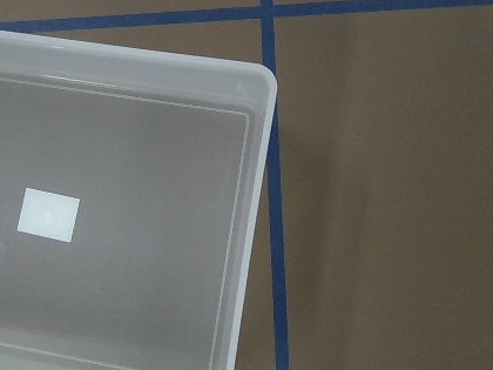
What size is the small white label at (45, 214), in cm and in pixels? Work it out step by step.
True size ≈ 4.6 cm
Edge pixels: (21, 209), (76, 221)
Size in pixels = √((76 - 21)² + (221 - 209)²) = 56 px
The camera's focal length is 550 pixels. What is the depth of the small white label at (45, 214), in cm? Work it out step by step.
Distance from the camera = focal length · true size / size in pixels = 550 · 4.6 / 56 = 45.2 cm
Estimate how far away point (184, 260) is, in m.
0.423
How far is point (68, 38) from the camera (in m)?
0.448
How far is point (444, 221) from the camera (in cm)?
40.6
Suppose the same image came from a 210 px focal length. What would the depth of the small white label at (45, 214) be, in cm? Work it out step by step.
Distance from the camera = focal length · true size / size in pixels = 210 · 4.6 / 56 = 17.2 cm
